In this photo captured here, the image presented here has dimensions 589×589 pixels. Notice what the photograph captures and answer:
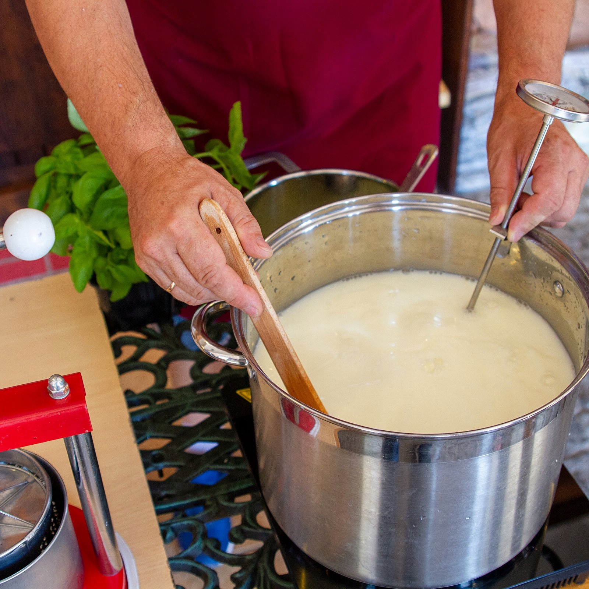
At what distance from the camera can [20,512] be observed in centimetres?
57

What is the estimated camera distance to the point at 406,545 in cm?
61

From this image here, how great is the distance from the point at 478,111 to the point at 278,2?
163cm

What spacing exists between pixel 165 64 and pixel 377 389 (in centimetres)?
76

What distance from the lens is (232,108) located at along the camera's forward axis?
1027mm

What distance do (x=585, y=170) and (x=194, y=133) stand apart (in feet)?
1.80

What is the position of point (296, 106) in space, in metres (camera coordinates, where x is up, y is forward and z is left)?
(0.36, 1.25, 0.00)

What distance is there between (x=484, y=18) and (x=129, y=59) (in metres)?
2.23

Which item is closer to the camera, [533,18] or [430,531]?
[430,531]

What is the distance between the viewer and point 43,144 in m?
1.48

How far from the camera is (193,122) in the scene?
1058mm

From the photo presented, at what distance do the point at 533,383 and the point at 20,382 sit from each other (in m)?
0.69

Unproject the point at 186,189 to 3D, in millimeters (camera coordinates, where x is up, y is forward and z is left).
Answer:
(106, 658, 108)

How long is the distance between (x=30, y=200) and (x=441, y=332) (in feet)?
2.02

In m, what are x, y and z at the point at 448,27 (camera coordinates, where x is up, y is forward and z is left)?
(0.90, 2.22, -0.52)

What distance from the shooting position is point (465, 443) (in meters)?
0.53

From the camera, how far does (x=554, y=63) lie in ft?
2.98

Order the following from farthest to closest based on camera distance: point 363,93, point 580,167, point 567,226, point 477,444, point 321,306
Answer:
1. point 567,226
2. point 363,93
3. point 321,306
4. point 580,167
5. point 477,444

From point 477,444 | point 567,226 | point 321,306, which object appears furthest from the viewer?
point 567,226

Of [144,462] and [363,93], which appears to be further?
[363,93]

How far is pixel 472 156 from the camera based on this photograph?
8.71 ft

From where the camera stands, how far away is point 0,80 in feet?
4.47

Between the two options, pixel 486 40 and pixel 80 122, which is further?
pixel 486 40
